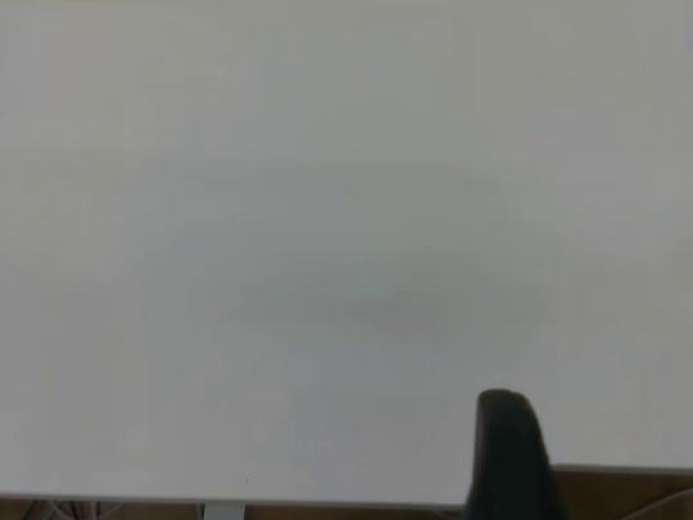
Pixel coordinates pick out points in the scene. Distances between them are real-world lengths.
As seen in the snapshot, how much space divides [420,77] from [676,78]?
183 mm

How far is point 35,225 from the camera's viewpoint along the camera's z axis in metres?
0.528

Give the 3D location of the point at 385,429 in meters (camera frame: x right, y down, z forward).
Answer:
(0.023, 0.100, 0.463)

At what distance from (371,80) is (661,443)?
1.019ft

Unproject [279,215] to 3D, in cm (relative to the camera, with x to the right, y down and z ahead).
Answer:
(-4.5, -3.0, 52.5)

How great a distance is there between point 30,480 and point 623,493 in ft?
3.946

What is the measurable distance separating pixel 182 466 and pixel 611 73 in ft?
1.297

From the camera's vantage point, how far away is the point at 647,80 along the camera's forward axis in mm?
560

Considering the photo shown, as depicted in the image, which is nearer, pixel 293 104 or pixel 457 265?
pixel 457 265

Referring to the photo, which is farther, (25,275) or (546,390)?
(25,275)

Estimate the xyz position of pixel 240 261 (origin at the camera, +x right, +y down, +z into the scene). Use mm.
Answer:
(-68, 1, 512)

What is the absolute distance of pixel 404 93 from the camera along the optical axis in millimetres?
563

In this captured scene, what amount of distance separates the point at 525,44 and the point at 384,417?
0.297 m

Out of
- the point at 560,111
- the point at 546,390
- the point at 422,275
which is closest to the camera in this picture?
the point at 546,390

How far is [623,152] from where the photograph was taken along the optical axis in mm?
536

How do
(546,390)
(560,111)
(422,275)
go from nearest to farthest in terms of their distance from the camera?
1. (546,390)
2. (422,275)
3. (560,111)

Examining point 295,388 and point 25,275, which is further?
point 25,275

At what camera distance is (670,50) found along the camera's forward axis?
1.870ft

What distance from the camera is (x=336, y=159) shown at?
0.542 m

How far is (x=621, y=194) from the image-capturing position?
523 mm

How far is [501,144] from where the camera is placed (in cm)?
54.2

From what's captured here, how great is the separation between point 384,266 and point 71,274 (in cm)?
20.0

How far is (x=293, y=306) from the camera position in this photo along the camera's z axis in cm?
49.8
